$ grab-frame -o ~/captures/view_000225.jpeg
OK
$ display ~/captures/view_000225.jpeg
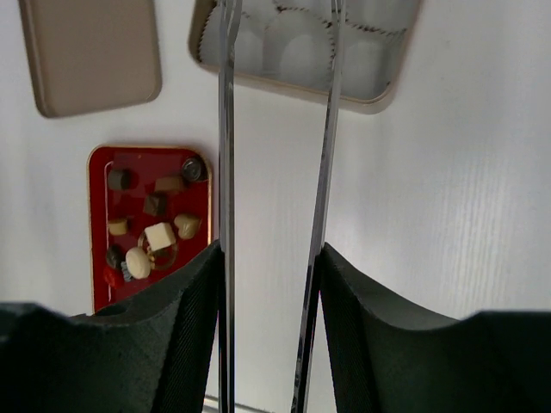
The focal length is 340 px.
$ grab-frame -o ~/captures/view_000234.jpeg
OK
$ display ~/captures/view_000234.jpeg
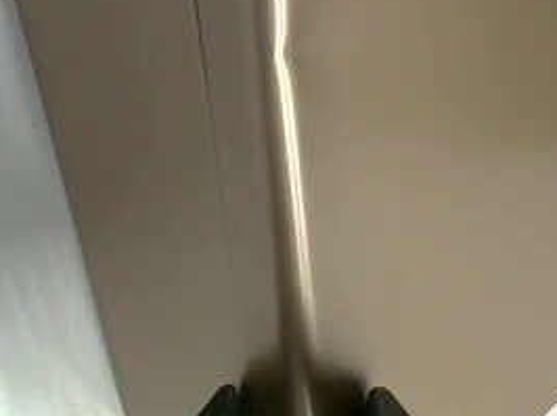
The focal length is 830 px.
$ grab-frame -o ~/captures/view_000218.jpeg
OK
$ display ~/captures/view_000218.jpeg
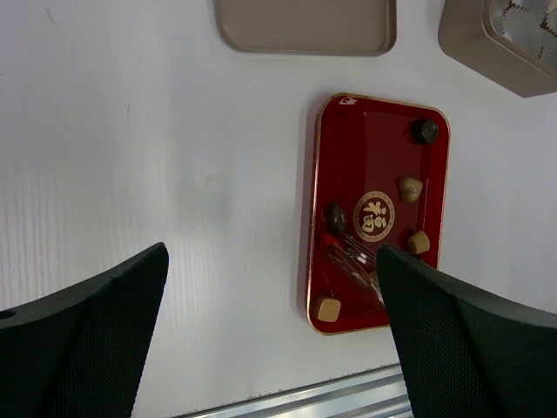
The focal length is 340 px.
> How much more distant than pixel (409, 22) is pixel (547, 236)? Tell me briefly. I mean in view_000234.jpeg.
Around 56mm, I think.
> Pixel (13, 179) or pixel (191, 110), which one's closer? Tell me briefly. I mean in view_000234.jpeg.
That's pixel (191, 110).
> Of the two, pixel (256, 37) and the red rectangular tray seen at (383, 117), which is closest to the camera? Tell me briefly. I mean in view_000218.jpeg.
Pixel (256, 37), I think.
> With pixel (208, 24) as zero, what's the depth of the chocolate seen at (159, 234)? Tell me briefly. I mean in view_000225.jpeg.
About 62mm further away.
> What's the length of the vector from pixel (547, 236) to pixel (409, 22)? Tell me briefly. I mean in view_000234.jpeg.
The distance is about 77mm.
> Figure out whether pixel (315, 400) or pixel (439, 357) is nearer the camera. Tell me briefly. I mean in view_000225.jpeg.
Pixel (439, 357) is nearer.
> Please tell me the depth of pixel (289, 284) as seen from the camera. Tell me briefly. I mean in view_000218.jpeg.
342mm or so.
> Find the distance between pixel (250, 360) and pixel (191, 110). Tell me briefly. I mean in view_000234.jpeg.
Looks like 44mm.
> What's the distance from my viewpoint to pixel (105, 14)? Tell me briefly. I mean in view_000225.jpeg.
It's 382mm away.
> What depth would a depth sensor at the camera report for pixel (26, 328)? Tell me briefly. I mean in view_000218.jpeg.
The camera is 66mm from pixel (26, 328).
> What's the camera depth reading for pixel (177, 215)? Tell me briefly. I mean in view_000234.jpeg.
I'd say 138mm.
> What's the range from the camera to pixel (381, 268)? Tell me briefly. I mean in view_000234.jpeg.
Roughly 138mm from the viewpoint.
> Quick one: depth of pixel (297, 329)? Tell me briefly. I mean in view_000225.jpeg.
The camera is 360mm from pixel (297, 329).
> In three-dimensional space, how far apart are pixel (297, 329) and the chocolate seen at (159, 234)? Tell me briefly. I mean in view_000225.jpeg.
They're about 184mm apart.
